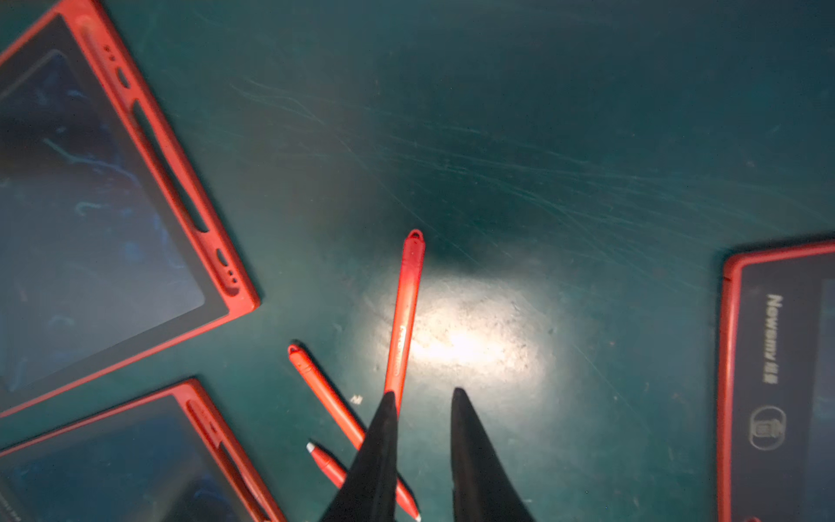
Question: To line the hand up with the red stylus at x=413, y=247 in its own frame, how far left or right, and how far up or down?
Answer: It's 3 millimetres left and 31 millimetres up.

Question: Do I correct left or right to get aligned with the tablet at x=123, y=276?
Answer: I'm going with left.

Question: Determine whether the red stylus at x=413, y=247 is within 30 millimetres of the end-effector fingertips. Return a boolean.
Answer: false

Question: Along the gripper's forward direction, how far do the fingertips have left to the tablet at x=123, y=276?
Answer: 64 millimetres or so.

